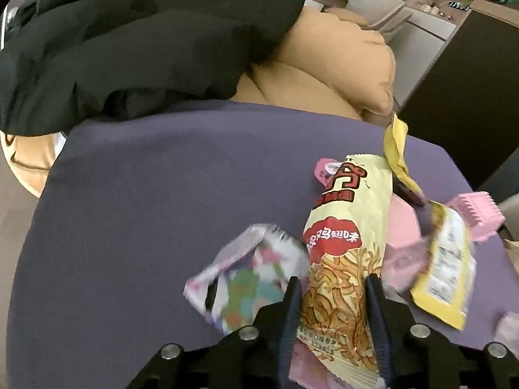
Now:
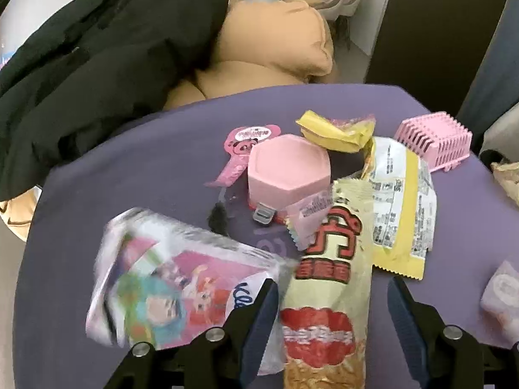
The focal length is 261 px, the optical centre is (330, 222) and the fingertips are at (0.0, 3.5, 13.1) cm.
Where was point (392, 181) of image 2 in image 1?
[454, 250]
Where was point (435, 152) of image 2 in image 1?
[479, 229]
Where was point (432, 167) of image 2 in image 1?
[472, 239]
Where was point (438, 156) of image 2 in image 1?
[479, 231]
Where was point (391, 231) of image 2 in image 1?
[452, 291]
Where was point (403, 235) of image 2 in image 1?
[457, 296]
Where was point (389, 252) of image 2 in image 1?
[449, 309]
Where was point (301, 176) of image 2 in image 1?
[403, 236]
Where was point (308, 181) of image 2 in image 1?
[407, 242]
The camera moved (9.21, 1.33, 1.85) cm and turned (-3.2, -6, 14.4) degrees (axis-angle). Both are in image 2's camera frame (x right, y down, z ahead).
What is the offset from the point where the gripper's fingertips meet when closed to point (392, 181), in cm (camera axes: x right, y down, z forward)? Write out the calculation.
Same point in image 1: (454, 250)
Lens distortion: too large to triangulate
Estimated depth ≈ 18.2 cm
Right of the camera = (x − centre x) × depth / focal length = (392 − 330) × 18.2 / 261 = 4.3 cm
Down from the camera = (y − centre y) × depth / focal length = (181 − 222) × 18.2 / 261 = -2.9 cm
Offset = (right, down, depth) − fingertips = (4.3, -2.9, 18.2) − (0.0, 3.5, 13.1) = (4.3, -6.4, 5.1) cm
Is that point where the fingertips would close? no
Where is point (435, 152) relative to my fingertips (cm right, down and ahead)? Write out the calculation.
Same point in image 1: (479, 229)
Lens distortion: too large to triangulate
Estimated depth ≈ 22.6 cm
Right of the camera ≈ 9.8 cm
Down from the camera ≈ -6.6 cm
Offset = (right, down, depth) − fingertips = (9.8, -6.6, 22.6) − (0.0, 3.5, 13.1) = (9.8, -10.1, 9.5) cm
Is that point where the fingertips would close? no
